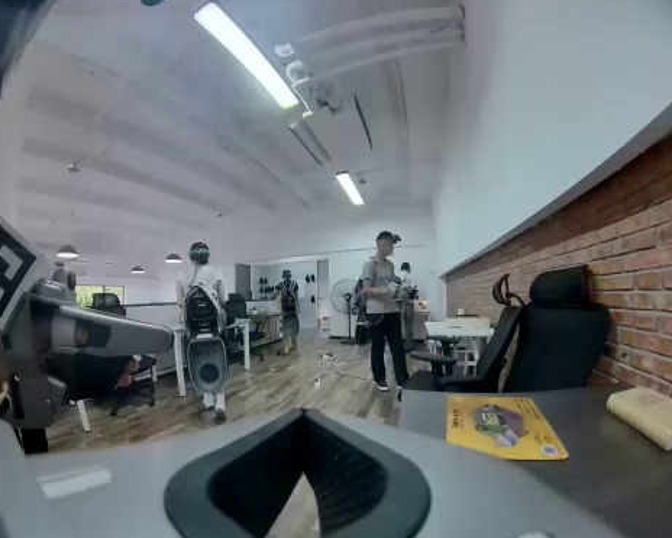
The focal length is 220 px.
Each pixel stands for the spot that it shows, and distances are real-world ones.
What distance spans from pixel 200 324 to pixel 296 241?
402.5 cm

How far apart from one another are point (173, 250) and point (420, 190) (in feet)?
21.229

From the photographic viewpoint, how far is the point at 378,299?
2.292m

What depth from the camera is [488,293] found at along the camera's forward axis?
192.4 centimetres

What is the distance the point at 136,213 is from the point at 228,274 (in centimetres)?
299.2

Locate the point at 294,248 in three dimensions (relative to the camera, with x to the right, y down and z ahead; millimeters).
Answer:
(-1031, -526, 5465)

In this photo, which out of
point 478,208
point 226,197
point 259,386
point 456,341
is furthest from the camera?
point 226,197

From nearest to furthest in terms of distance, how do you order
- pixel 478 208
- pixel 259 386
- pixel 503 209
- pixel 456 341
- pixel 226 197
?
pixel 503 209 → pixel 456 341 → pixel 478 208 → pixel 259 386 → pixel 226 197

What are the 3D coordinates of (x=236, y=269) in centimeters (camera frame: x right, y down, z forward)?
(-270.2, -5.1, 560.6)

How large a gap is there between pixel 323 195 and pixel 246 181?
1717 mm

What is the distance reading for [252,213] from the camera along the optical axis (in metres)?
5.720

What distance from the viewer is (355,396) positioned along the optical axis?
6.766 feet

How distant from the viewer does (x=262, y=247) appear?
5616 millimetres

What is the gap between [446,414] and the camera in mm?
449

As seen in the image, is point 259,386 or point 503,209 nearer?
point 503,209

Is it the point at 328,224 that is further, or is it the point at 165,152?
the point at 328,224

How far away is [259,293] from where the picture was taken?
5698 mm

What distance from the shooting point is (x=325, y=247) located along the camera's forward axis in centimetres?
526.8

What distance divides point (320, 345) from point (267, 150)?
3858 mm

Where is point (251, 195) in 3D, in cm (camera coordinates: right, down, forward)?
(-190.9, -175.4, 476.9)

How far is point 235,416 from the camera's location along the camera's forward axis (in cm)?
151.2

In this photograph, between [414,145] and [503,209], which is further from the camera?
[414,145]

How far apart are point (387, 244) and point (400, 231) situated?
2654 millimetres
